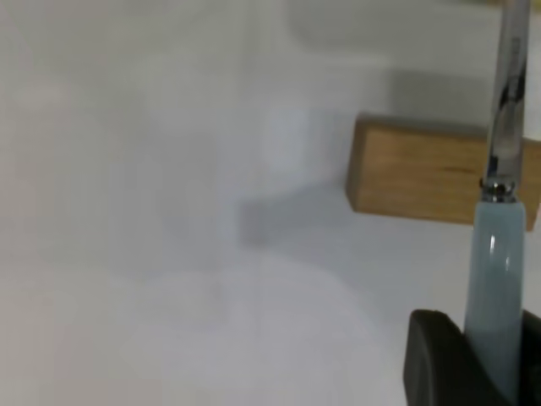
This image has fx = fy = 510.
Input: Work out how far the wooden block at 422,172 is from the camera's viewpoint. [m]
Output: ~0.186 m
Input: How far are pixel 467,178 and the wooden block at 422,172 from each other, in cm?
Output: ~1.7 cm
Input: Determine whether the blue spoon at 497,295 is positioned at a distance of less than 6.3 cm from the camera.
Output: no
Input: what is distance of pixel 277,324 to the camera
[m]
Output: ~0.236 m
